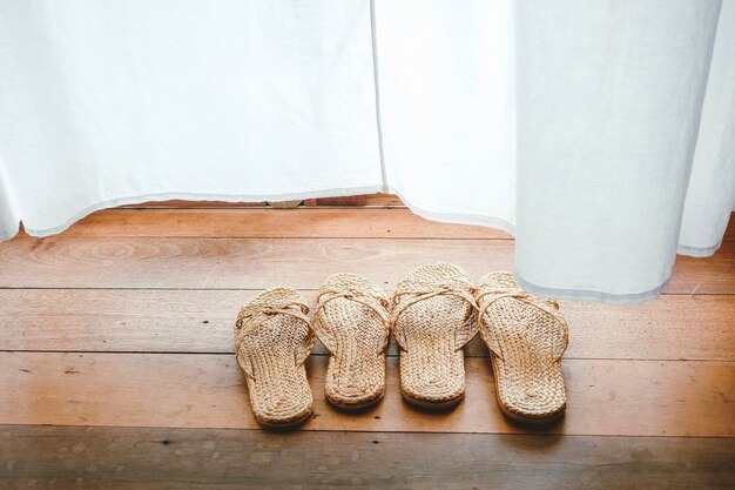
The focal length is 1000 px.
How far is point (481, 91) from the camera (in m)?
1.194
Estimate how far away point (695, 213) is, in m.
1.170
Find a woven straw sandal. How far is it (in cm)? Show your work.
Pixel: (523, 348)
Edge pixels: (501, 273), (545, 422)
Size in pixels = sqrt((545 - 501)^2 + (422 - 273)^2) = 155 px
Real size: about 19.0 cm
Distance = focal length * real size / size in pixels = 1000 * 19.0 / 155 = 122.6 cm
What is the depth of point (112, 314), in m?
1.333
